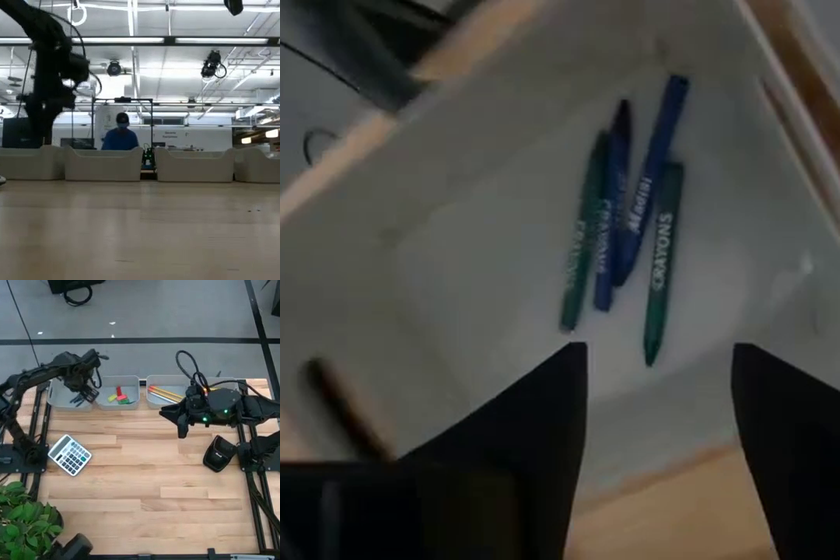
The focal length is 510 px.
Along the tool's pointing axis, how far past the tip is the end bin at pixel (467, 266), in cm? about 11.9 cm
The gripper needs to line up with the end bin at pixel (467, 266); what side-to-side move does that take, in cm? left 8.1 cm
